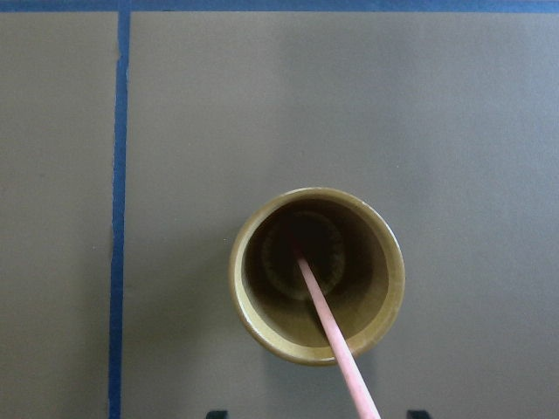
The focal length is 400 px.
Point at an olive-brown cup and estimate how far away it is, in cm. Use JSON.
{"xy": [247, 306], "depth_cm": 19.1}
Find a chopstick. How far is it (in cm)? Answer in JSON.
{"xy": [336, 340], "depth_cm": 18.1}
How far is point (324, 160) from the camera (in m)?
0.321
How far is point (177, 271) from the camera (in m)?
0.318
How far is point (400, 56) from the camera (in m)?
0.324
